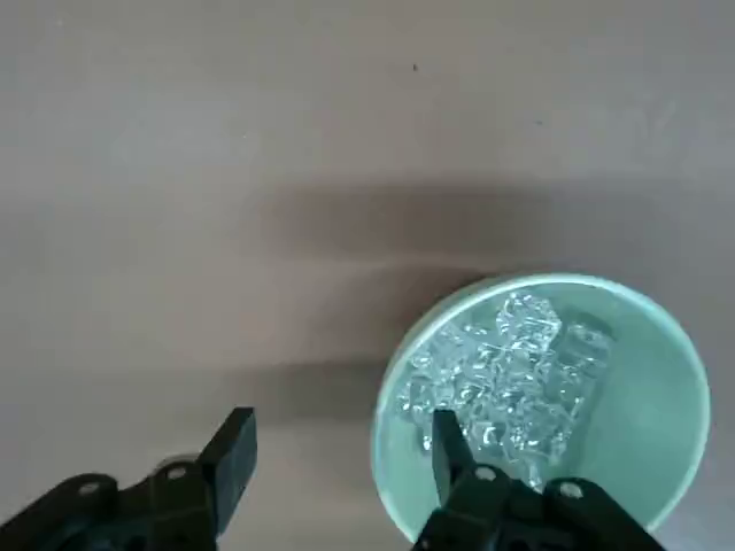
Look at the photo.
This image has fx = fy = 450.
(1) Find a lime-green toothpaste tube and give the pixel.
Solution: I can't spot any lime-green toothpaste tube.
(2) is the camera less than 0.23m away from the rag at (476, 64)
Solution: The camera can't see the rag from here.
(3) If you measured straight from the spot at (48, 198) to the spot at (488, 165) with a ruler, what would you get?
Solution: The distance from the spot at (48, 198) to the spot at (488, 165) is 0.182m.
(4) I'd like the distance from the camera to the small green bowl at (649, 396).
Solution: Along the camera's viewing axis, the small green bowl at (649, 396) is 0.173m out.
